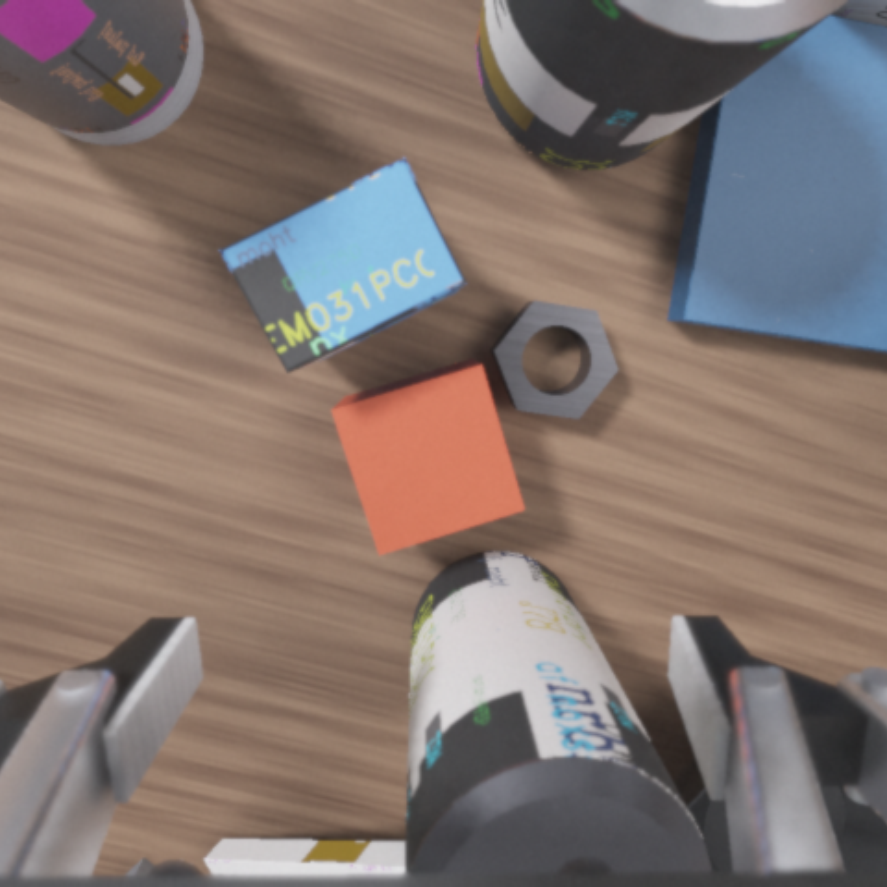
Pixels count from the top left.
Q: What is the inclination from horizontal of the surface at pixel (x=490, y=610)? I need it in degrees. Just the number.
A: 90
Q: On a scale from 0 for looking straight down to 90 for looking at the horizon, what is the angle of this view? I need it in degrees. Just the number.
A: 8
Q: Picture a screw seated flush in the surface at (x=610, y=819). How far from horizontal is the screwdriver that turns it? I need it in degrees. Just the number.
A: 90
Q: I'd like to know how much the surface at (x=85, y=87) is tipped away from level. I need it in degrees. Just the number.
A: 90
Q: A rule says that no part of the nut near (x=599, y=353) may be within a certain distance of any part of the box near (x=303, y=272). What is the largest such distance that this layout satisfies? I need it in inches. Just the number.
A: 0.7
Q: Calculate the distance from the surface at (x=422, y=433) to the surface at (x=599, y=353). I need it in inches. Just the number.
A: 2.4
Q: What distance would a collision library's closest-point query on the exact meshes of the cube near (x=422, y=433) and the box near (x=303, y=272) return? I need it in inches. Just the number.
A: 0.5
